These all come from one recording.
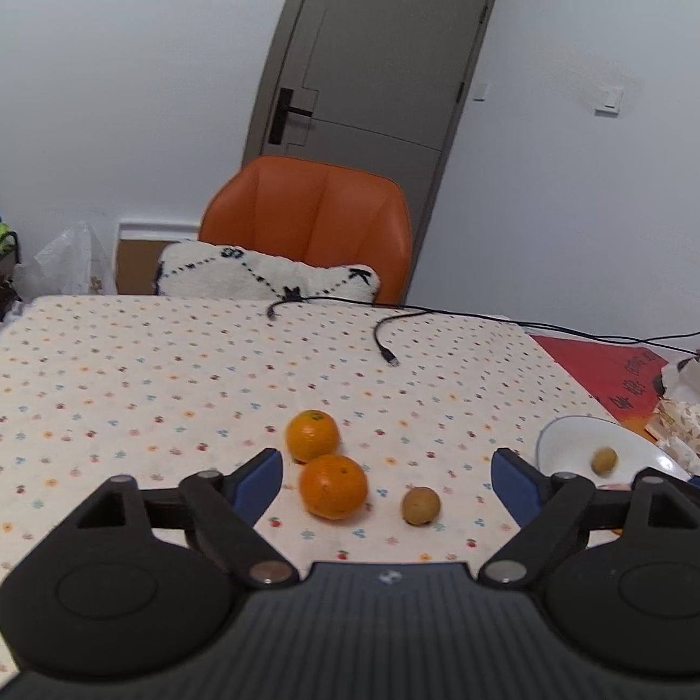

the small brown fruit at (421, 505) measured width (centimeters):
2.7
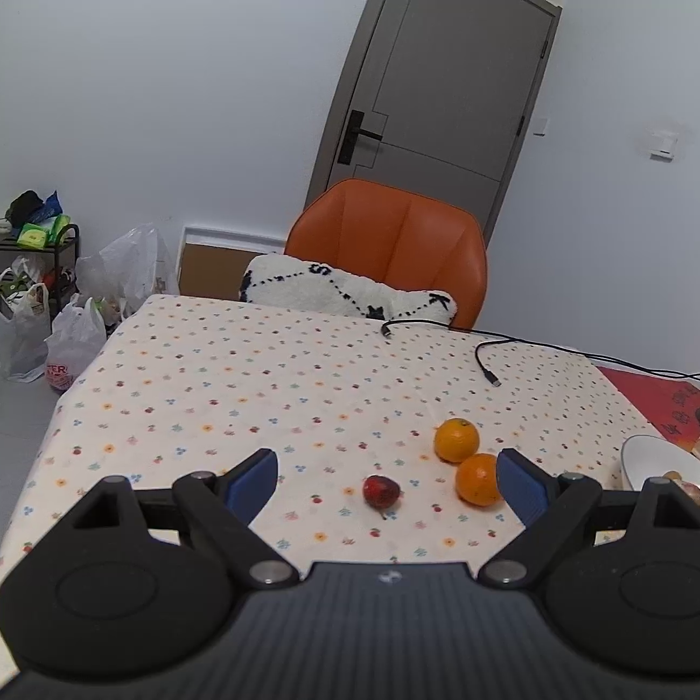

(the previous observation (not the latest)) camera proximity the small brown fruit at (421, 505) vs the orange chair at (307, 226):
small brown fruit
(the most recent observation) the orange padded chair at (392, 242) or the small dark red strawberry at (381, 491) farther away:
orange padded chair
